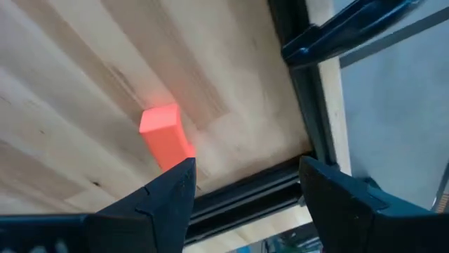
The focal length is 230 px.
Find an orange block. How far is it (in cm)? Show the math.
Location: (161, 131)
Edge pixels: (147, 143), (182, 130)
Size in the image = sqrt((182 - 147)**2 + (143 - 130)**2) = 37 px
Real size ~ 3.0 cm
Distance from the camera = focal length * real size / size in the image = 230 * 3.0 / 37 = 18.6 cm
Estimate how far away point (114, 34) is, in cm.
15.6
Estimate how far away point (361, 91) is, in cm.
134.6
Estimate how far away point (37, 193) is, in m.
0.243
